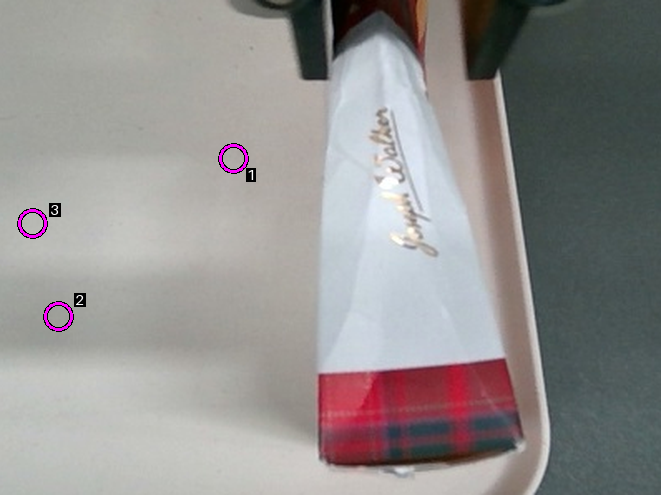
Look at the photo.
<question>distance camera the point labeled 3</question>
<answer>approximately 24.1 centimeters</answer>
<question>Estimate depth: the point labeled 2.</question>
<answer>approximately 23.2 centimeters</answer>
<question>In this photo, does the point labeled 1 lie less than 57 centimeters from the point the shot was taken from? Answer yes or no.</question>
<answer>yes</answer>
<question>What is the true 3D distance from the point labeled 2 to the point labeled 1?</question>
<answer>approximately 8.4 centimeters</answer>
